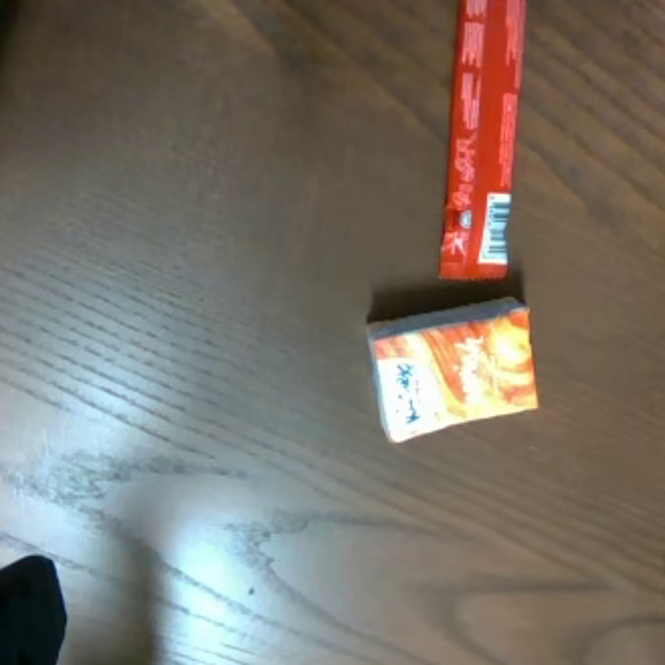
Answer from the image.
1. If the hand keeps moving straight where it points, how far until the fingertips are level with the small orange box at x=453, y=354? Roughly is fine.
Approx. 20 centimetres.
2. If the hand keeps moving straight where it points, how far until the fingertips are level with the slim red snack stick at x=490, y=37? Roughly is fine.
Approx. 24 centimetres.
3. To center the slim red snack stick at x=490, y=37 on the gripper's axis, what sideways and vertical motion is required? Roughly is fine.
The gripper should go 5 centimetres right and 7 centimetres up.
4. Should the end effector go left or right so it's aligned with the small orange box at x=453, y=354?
That's right.
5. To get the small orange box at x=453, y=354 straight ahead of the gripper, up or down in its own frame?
For pointing at the small orange box at x=453, y=354, the required vertical shift in the gripper's own frame is down.
